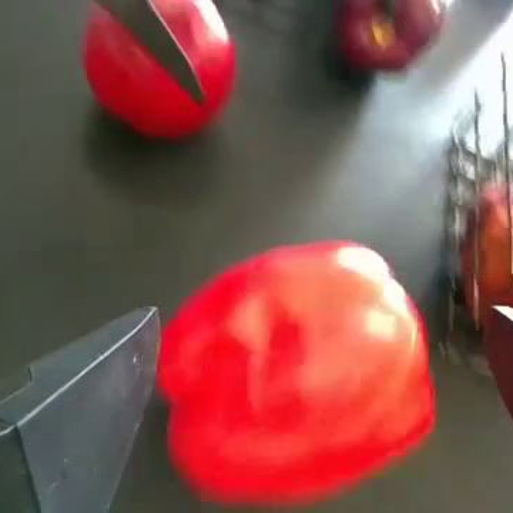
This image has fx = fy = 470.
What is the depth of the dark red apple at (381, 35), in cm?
27.3
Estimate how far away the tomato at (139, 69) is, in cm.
21.0
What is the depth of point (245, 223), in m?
0.23
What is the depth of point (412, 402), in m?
0.12
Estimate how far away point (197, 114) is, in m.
0.21
